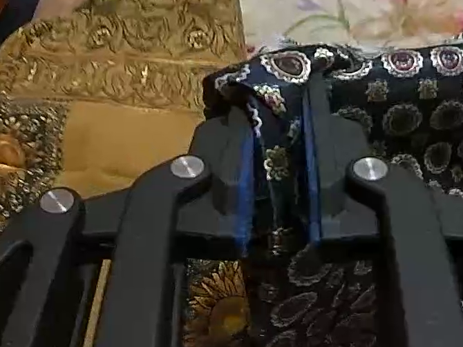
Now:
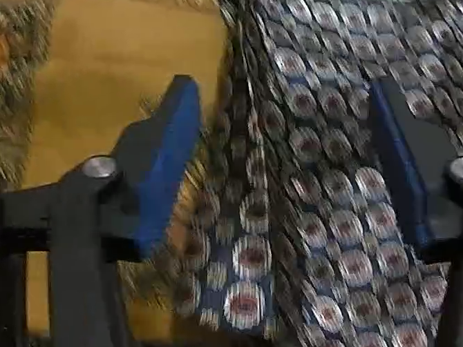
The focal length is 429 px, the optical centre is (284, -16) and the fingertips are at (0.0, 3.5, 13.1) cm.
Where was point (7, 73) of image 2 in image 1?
[22, 180]
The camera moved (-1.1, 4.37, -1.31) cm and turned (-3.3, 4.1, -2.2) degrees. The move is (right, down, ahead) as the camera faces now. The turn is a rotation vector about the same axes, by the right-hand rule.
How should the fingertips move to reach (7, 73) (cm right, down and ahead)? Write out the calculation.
Match in image 1: (22, 180)
Lens distortion: too large to triangulate
Depth by eye ≈ 19.5 cm
Right of the camera ≈ -15.2 cm
Down from the camera ≈ 4.9 cm
Offset = (right, down, depth) - fingertips = (-15.2, 4.9, 19.5) - (0.0, 3.5, 13.1) = (-15.2, 1.4, 6.4) cm
Would closing now pinch that exact spot? no
